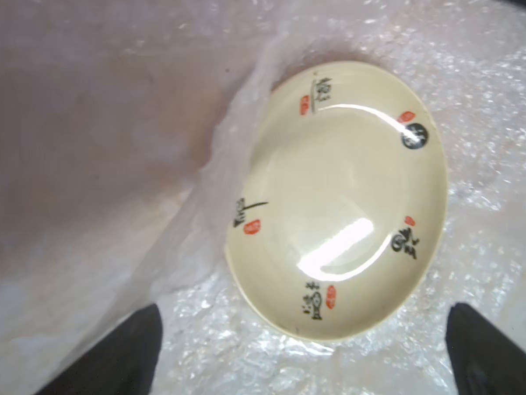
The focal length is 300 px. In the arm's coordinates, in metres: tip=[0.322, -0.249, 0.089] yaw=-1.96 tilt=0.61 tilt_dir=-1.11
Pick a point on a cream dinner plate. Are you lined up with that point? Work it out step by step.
Cream dinner plate: pixel (338, 204)
Going straight down, the gripper lands at: (246, 248)
Gap right in the picture ≈ 0.058 m
Gap up in the picture ≈ 0.019 m
Picture right, in the arm's axes = (cos(yaw), sin(yaw)) = (cos(-1.96), sin(-1.96)) = (-0.379, -0.925)
Picture up, in the arm's axes = (-sin(yaw), cos(yaw)) = (0.925, -0.379)
Move = gap right × picture right + gap up × picture up = 0.058 × (-0.379, -0.925) + 0.019 × (0.925, -0.379) = (-0.004, -0.061) m
New position = tip + move = (0.322, -0.249) + (-0.004, -0.061) = (0.318, -0.310) m
Length of the move = √((-0.004)² + (-0.061)²) = 0.061 m
Lined up (within 0.02 m)? 0.061 ≥ 0.02, so no
